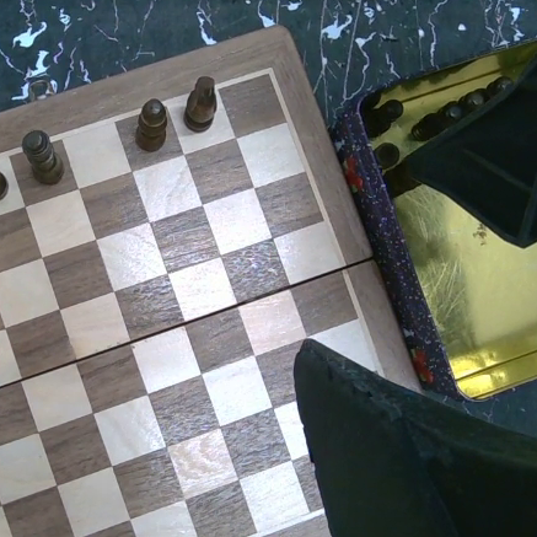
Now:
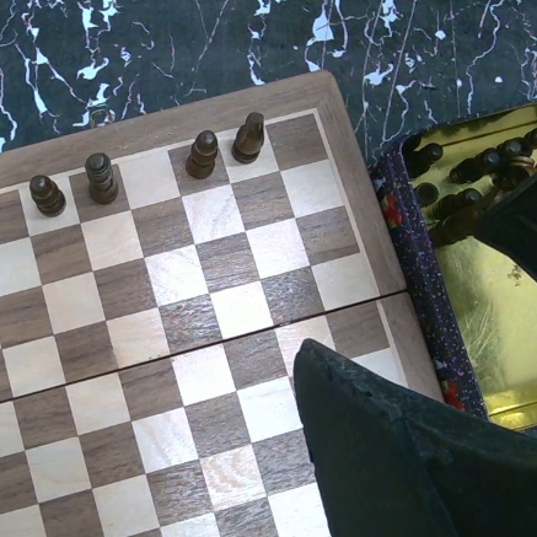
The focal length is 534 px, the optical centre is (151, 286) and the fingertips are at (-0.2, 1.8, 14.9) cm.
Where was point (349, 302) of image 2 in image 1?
[315, 274]
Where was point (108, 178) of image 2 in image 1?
[50, 157]
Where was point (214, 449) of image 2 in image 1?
[181, 435]
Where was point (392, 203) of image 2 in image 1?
[352, 167]
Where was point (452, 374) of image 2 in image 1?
[420, 342]
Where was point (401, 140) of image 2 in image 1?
[360, 98]
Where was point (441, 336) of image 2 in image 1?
[407, 304]
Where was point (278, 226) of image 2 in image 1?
[237, 198]
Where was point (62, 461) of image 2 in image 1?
[23, 460]
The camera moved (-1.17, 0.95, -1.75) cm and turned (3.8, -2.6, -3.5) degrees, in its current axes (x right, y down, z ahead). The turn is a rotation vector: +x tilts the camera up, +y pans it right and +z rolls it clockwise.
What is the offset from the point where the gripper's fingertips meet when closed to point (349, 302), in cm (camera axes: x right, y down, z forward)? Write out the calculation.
Match in image 1: (315, 274)
Lens distortion: small
Corrected for the turn = (315, 274) rotated by (-3.8, 2.6, 3.5) degrees = (341, 320)
Disparity in y = 320 - 302 = 18 px
Pixels from centre = 320 - 286 = 34 px
Depth = (focal length · move down - pixels from centre · move ahead) / disparity = (534 · 0.95 - 34 · (-1.75)) / 18 = (507.3 - (-59.5)) / 18 = 566.8 / 18 = 31.5 cm
Right of the camera = (x - centre x) · depth / focal length = (349 - 151) · 31.5 / 534 = 11.7 cm
Down from the camera = (y - centre y) · depth / focal length = (302 - 286) · 31.5 / 534 = 0.9 cm
From the fingertips = (right, down, depth) - fingertips = (11.7, 0.9, 31.5) - (-0.2, 1.8, 14.9) = (11.9, -0.9, 16.6) cm
Between the fingers? no
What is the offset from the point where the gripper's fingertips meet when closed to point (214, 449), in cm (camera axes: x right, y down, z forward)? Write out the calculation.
Match in image 1: (181, 435)
Lens distortion: small
Corrected for the turn = (181, 435) rotated by (-3.8, 2.6, 3.5) degrees = (196, 477)
Disparity in y = 477 - 449 = 28 px
Pixels from centre = 477 - 286 = 191 px
Depth = (focal length · move down - pixels from centre · move ahead) / disparity = (534 · 0.95 - 191 · (-1.75)) / 28 = (507.3 - (-334.25)) / 28 = 841.55 / 28 = 30.1 cm
Right of the camera = (x - centre x) · depth / focal length = (214 - 151) · 30.1 / 534 = 3.6 cm
Down from the camera = (y - centre y) · depth / focal length = (449 - 286) · 30.1 / 534 = 9.2 cm
From the fingertips = (right, down, depth) - fingertips = (3.6, 9.2, 30.1) - (-0.2, 1.8, 14.9) = (3.8, 7.4, 15.2) cm
Between the fingers? no
